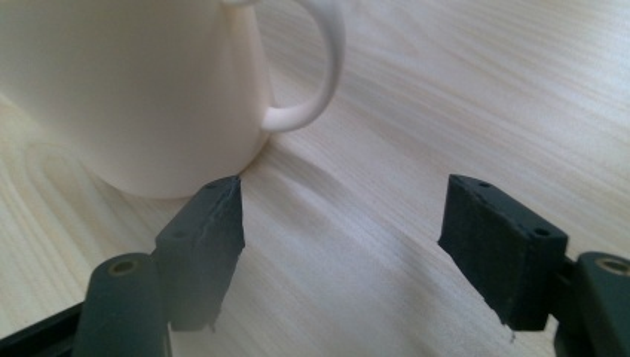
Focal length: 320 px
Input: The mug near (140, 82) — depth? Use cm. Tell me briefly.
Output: Maybe 8.5 cm.
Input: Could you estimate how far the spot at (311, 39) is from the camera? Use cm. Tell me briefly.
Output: Approximately 18.4 cm.
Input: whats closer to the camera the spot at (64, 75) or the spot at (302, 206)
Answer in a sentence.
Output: It's the spot at (64, 75).
